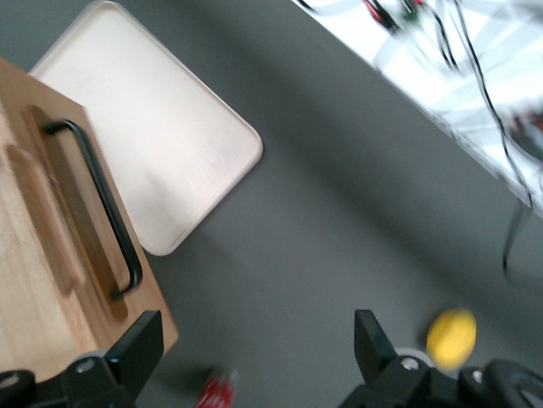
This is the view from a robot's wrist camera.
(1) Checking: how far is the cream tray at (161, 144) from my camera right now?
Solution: 56 cm
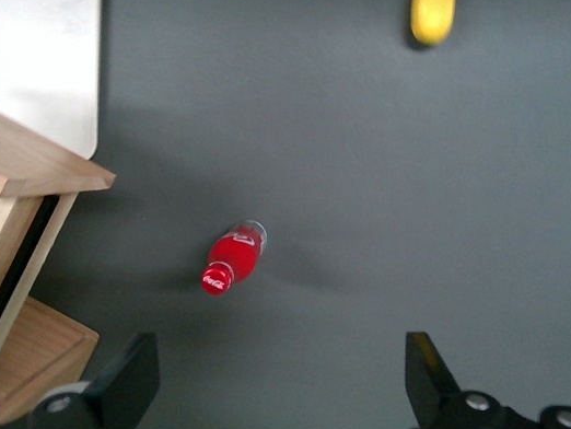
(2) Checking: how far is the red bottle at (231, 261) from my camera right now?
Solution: 45 cm
